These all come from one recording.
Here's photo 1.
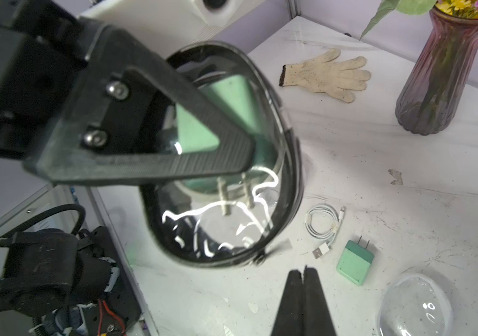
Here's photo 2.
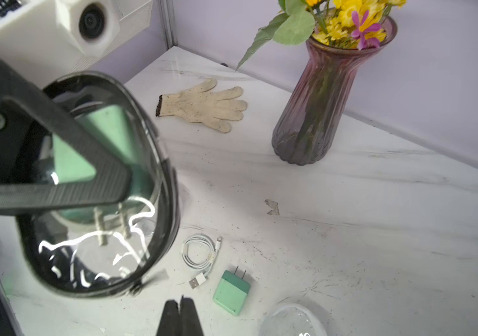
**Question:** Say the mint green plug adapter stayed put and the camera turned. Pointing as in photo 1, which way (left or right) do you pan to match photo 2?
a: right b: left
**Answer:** a

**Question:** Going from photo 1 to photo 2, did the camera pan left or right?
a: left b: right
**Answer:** b

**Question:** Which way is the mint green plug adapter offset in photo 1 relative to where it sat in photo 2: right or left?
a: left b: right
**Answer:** b

